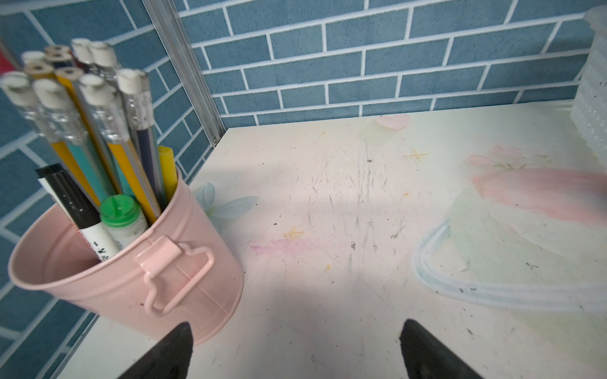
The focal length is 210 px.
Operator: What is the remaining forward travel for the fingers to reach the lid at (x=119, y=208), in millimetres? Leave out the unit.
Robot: 26
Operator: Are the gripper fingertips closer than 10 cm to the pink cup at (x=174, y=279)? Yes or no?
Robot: Yes.
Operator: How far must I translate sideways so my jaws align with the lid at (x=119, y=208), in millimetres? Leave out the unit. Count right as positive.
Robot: -84
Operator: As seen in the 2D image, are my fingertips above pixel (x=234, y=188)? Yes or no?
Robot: No.
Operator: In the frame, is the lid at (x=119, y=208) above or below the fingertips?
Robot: Above.
